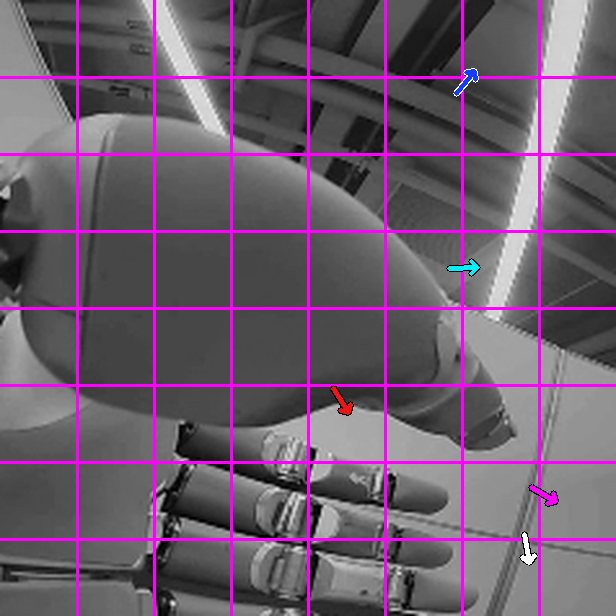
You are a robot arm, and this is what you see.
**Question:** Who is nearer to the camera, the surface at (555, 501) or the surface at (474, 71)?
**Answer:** surface at (555, 501)

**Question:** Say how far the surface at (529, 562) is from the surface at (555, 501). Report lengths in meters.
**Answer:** 0.249

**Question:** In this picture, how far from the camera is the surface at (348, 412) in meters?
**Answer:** 1.108

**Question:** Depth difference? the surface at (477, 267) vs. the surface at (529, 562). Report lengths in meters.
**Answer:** 2.172

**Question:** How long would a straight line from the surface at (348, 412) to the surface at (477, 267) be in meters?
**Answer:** 2.354

